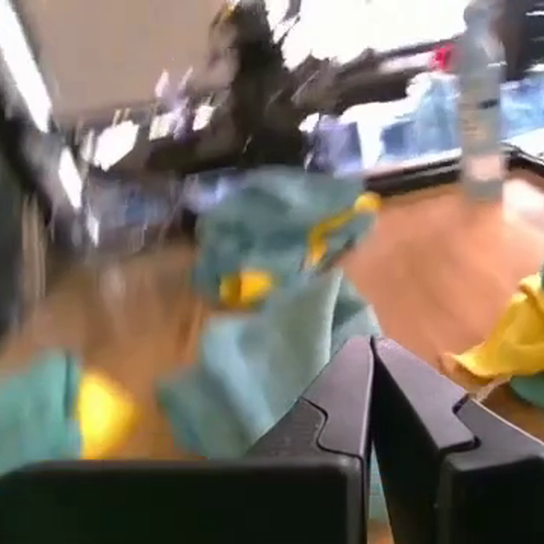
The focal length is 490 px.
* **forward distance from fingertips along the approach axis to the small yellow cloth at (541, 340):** 7.3 inches.
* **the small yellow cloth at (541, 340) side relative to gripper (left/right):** Right.
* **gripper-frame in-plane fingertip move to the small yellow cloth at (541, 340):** Right by 5.0 inches, down by 3.8 inches.
